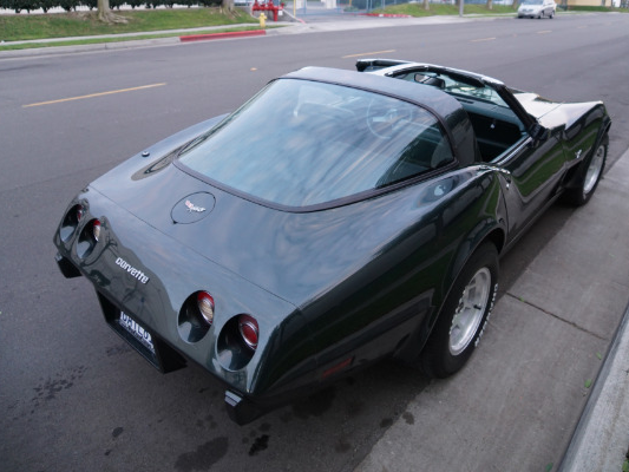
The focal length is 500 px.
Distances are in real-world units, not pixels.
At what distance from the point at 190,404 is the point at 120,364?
52cm

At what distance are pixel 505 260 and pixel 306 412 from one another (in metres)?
2.21

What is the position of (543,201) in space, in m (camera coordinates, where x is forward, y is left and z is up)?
(3.68, -1.70, 0.26)

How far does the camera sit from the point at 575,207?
189 inches

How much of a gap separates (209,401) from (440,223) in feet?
4.73

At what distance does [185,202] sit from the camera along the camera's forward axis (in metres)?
2.40

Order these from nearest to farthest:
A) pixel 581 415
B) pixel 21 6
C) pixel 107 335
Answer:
1. pixel 581 415
2. pixel 107 335
3. pixel 21 6

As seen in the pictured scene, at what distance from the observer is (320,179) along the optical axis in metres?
2.39

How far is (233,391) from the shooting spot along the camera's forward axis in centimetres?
180

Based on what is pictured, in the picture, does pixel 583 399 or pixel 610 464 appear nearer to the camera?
pixel 610 464

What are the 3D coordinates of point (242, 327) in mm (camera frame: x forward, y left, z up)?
(1865, 265, -338)

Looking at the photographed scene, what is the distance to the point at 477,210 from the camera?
252cm

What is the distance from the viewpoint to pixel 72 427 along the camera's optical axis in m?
2.39

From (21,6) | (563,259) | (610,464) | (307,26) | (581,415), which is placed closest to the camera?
(610,464)

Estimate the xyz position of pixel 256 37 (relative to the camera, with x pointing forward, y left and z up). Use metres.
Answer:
(17.98, 2.05, 7.09)

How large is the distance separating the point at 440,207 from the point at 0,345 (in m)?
2.53

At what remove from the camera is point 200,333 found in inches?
75.7

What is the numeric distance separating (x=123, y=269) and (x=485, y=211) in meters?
1.78

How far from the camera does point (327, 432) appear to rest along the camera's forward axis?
239 cm

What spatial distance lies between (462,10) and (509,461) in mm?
35118

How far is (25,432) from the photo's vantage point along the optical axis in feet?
7.74

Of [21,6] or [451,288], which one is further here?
[21,6]

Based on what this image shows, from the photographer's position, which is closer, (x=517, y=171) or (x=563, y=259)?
(x=517, y=171)
